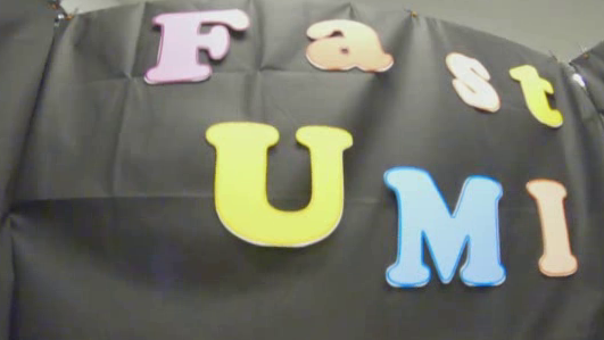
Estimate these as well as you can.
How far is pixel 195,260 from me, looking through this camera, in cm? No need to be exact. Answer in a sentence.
In this image, the depth of pixel 195,260 is roughly 74 centimetres.
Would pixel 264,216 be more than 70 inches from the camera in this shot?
nope
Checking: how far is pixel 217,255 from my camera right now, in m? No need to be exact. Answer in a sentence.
Pixel 217,255 lies at roughly 0.76 metres from the camera.
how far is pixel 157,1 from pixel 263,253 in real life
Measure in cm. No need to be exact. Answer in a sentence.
Taking depth into account, pixel 263,253 and pixel 157,1 are 106 centimetres apart.
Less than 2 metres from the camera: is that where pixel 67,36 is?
yep
